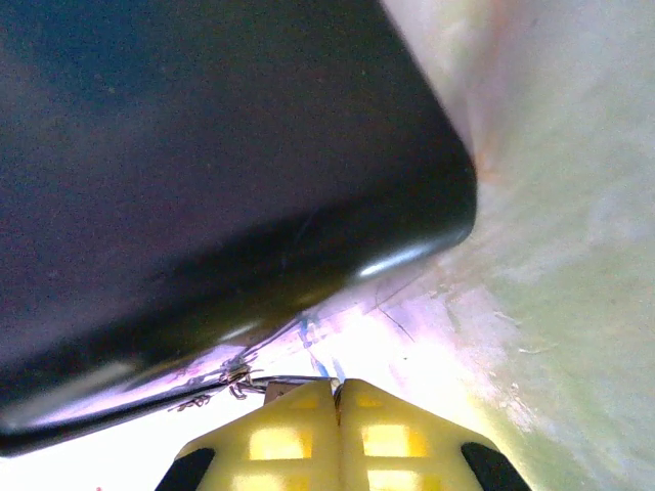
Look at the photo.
Taking depth into account, pixel x=454, y=455 and pixel x=105, y=258 are 2.3 inches apart.
Measured from the camera, pixel x=105, y=258 is 2.0 inches away.
Pixel x=329, y=266 appears at a camera distance of 2.4 inches.
Pixel x=93, y=333 has a depth from the camera of 2.1 inches.
Looking through the camera, pixel x=377, y=35 is about 2.3 inches away.
From the lens, pixel x=140, y=449 is about 26.5 inches away.
